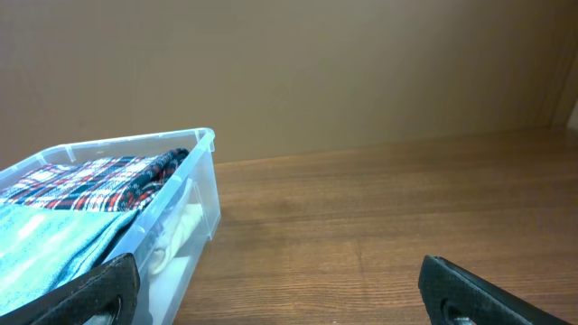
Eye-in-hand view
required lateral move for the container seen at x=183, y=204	left
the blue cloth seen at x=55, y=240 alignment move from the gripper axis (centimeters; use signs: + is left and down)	18.2, 8.0
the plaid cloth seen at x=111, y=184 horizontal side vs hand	left
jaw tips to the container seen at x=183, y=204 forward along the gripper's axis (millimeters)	193
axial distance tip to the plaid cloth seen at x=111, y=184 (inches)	8.1
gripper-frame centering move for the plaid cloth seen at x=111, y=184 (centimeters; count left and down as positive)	19.3, 8.4
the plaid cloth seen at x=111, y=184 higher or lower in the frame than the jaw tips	higher
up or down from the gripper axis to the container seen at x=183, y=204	down
